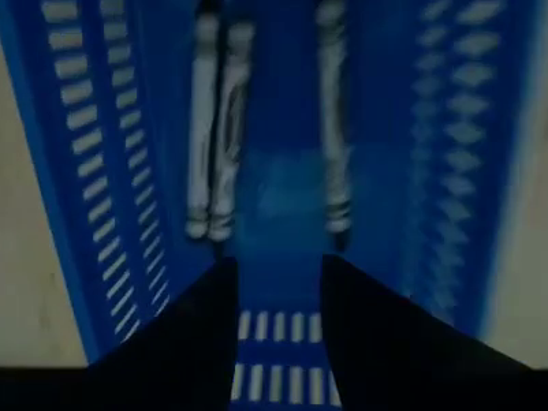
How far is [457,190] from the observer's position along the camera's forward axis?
0.122 meters

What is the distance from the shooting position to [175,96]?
0.503ft

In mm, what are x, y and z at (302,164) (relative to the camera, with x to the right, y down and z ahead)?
(10, -15, 162)

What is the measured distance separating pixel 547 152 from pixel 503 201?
0.068m

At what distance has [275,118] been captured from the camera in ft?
0.507

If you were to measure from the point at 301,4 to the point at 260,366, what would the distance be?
12.5cm

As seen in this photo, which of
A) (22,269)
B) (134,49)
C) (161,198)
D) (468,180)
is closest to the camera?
(468,180)

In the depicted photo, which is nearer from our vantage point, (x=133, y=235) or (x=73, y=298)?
(x=73, y=298)

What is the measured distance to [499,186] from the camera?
10.4 cm

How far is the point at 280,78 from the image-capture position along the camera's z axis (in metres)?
0.149

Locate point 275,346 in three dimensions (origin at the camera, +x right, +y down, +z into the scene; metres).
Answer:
(0.000, 0.054, 0.172)

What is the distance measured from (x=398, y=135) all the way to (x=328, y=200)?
32 millimetres

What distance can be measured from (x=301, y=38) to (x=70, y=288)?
4.09 inches

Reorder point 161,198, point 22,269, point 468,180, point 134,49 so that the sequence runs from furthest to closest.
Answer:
1. point 22,269
2. point 161,198
3. point 134,49
4. point 468,180

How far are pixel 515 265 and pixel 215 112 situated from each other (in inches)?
4.99

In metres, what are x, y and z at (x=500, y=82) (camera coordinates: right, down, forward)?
(0.048, -0.026, 0.098)

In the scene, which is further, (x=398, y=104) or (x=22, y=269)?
(x=22, y=269)

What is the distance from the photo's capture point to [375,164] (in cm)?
16.0

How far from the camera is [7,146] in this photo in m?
0.168

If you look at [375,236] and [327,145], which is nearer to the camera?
[327,145]

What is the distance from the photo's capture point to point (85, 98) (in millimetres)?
120

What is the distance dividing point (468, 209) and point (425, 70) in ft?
0.143

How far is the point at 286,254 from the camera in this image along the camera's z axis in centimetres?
17.9
